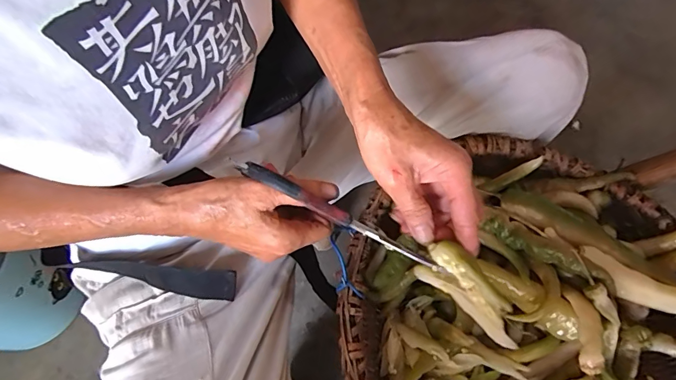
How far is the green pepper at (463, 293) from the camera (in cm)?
30.4
